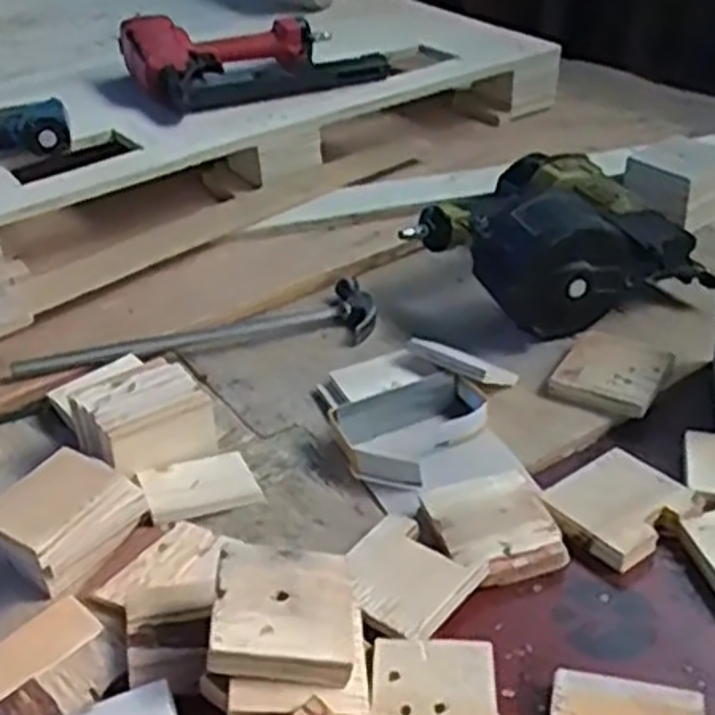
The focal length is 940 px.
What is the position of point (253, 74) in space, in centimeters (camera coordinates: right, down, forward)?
(-13.5, -37.0, 122.1)

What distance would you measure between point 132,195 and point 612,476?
24.19 inches

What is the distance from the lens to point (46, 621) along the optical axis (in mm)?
658

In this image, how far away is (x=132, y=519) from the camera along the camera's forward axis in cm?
71.5

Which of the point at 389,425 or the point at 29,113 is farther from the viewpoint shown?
the point at 29,113

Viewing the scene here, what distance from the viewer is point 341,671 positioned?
56.4 centimetres

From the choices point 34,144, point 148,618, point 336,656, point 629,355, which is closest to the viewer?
point 336,656

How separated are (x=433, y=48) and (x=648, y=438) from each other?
767 mm

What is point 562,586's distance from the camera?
0.668 m

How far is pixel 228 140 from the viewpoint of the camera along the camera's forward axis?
3.657 ft

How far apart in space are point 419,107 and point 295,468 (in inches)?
27.84

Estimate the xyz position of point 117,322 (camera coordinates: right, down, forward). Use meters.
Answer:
(-0.242, -0.035, 0.936)

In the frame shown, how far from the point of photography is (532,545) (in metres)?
0.673

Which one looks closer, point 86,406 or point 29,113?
point 86,406

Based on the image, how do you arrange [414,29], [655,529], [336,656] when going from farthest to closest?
1. [414,29]
2. [655,529]
3. [336,656]

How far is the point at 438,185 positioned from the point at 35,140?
0.474 m

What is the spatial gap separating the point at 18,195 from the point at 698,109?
0.920 metres

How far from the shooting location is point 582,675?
58.9 cm

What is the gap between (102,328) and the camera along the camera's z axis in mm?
931

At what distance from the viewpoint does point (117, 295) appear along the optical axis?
95.7 cm

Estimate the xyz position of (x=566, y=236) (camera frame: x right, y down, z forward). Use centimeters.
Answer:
(18.7, -10.9, 84.7)

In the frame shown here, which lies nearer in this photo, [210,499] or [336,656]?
[336,656]

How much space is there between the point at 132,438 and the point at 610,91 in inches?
37.72
